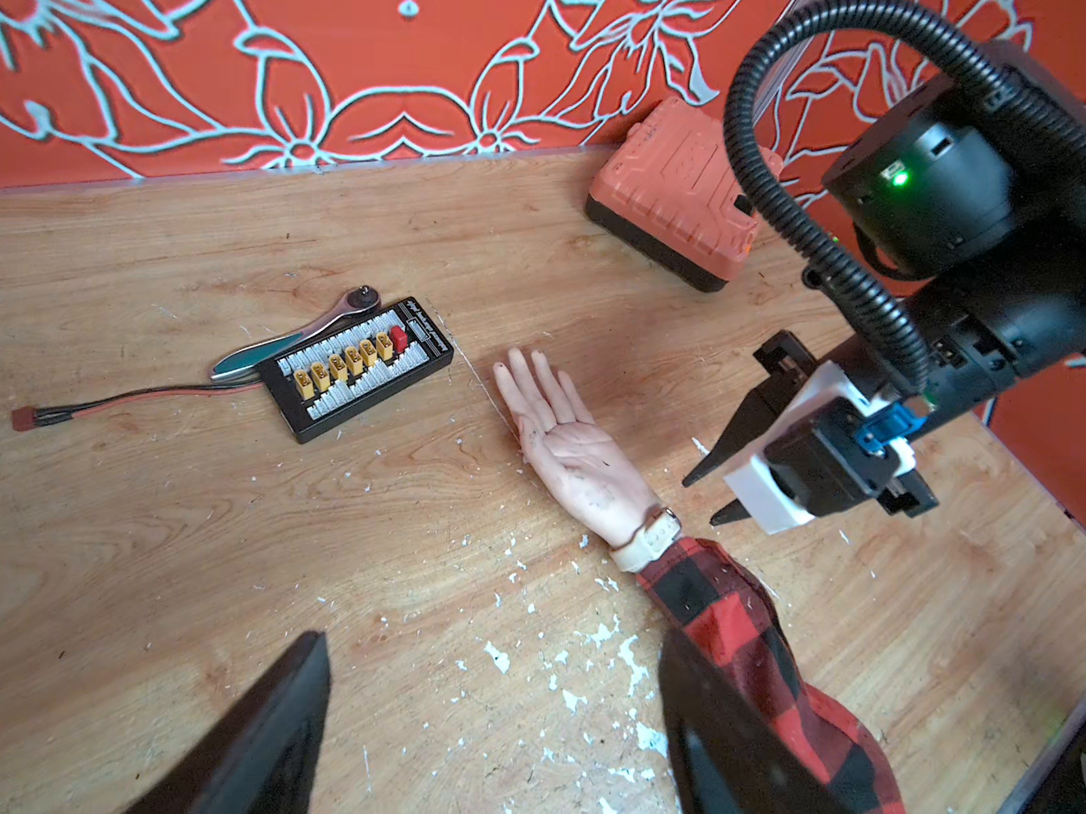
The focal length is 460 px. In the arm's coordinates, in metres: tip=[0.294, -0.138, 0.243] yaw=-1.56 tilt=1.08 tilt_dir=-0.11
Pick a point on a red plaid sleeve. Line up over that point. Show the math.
Red plaid sleeve: pixel (707, 591)
Spot straight below the gripper: (413, 699)
Gap right in the image ~ 0.185 m
Gap up in the image ~ 0.056 m
Image right, in the arm's axes = (cos(yaw), sin(yaw)) = (cos(-1.56), sin(-1.56)) = (0.011, -1.000)
Image up, in the arm's axes = (-sin(yaw), cos(yaw)) = (1.000, 0.011)
Move = gap right * image right + gap up * image up = 0.185 * (0.011, -1.000) + 0.056 * (1.000, 0.011) = (0.058, -0.184) m
Target = tip + move = (0.294, -0.138) + (0.058, -0.184) = (0.352, -0.322) m
Length of the move = sqrt(0.058**2 + (-0.184)**2) = 0.193 m
Lined up before the move (within 0.02 m)? 0.193 >= 0.02, so no
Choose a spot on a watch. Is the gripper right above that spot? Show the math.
Watch: pixel (662, 530)
Spot straight below the gripper: (413, 699)
Gap right in the image ~ 0.161 m
Gap up in the image ~ 0.093 m
Image right, in the arm's axes = (cos(yaw), sin(yaw)) = (cos(-1.56), sin(-1.56)) = (0.011, -1.000)
Image up, in the arm's axes = (-sin(yaw), cos(yaw)) = (1.000, 0.011)
Move = gap right * image right + gap up * image up = 0.161 * (0.011, -1.000) + 0.093 * (1.000, 0.011) = (0.095, -0.160) m
Target = tip + move = (0.294, -0.138) + (0.095, -0.160) = (0.389, -0.298) m
Length of the move = sqrt(0.095**2 + (-0.160)**2) = 0.186 m
Lined up (within 0.02 m)? 0.186 >= 0.02, so no
